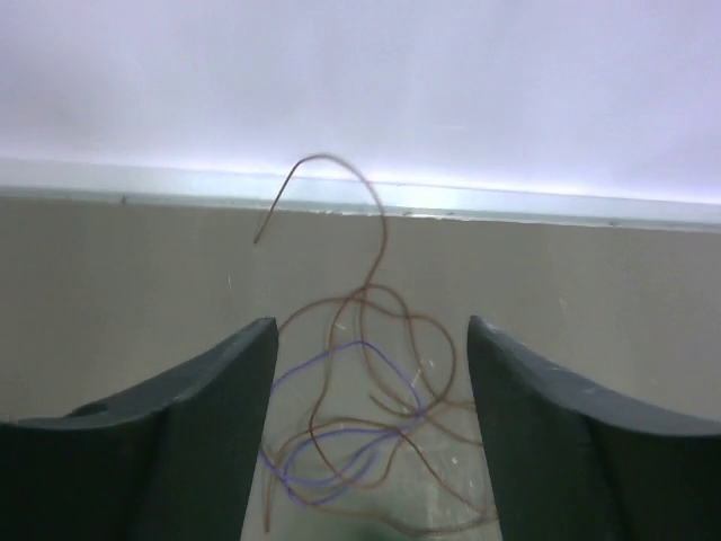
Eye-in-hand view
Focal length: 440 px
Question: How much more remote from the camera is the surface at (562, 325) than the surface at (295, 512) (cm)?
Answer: ~8.0cm

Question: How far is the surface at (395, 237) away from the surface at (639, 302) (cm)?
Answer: ~23.5cm

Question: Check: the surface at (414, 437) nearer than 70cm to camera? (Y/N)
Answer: Y

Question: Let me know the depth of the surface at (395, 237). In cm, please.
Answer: ~36.8cm

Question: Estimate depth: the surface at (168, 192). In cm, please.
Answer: ~34.7cm

